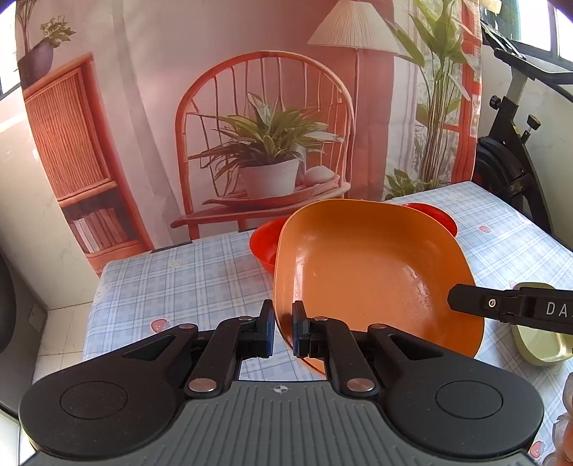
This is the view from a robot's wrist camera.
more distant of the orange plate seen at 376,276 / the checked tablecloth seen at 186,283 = checked tablecloth
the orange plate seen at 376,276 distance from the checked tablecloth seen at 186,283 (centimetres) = 30.5
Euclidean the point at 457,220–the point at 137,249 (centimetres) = 73.9
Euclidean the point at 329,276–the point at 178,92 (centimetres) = 46.0
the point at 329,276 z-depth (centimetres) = 18.5
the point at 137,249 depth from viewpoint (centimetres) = 60.1
